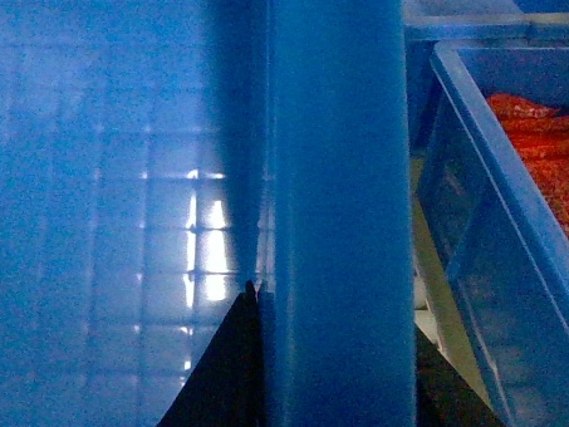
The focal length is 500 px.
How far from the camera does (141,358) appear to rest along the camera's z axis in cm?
20.1

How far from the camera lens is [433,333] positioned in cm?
42.5

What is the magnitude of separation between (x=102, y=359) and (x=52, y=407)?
0.99 inches

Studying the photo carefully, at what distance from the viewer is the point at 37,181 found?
20.9cm

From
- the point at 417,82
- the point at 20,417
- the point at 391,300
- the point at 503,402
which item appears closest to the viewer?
the point at 391,300

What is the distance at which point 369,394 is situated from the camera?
0.209ft

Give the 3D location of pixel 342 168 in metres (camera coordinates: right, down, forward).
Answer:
(0.007, -0.006, 0.065)

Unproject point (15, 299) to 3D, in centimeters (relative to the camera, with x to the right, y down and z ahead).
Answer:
(-11.0, 3.5, 20.3)

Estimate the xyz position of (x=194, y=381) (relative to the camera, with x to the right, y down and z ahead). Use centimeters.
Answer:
(-1.3, 2.5, 7.5)

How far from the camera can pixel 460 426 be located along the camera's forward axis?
71 millimetres

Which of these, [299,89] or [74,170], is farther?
[74,170]

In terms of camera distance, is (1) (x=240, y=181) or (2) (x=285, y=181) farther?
(1) (x=240, y=181)

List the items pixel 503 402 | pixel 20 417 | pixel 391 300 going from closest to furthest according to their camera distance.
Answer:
pixel 391 300 < pixel 20 417 < pixel 503 402

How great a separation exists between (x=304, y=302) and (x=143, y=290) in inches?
6.21

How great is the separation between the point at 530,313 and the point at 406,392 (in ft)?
0.86

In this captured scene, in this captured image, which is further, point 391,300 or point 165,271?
point 165,271

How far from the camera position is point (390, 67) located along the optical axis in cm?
6.6

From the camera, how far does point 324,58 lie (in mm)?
66

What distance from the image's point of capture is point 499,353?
0.36 m

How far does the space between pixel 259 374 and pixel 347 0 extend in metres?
0.06

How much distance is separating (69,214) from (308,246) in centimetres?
17.2

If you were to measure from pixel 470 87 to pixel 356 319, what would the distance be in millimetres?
374

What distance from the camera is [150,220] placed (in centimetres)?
21.2
